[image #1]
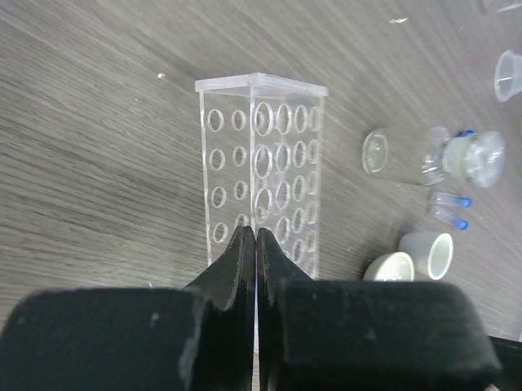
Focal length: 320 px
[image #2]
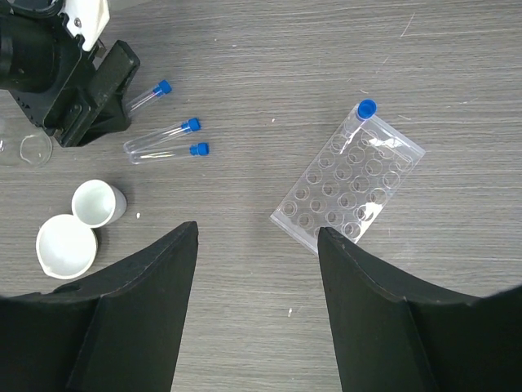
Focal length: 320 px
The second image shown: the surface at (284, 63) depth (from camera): 33.0 cm
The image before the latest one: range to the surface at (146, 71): 16.4 cm
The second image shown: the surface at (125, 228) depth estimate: 33.7 cm
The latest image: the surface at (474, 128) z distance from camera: 31.0 cm
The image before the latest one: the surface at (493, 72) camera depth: 39.5 cm
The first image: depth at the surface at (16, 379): 2.9 cm
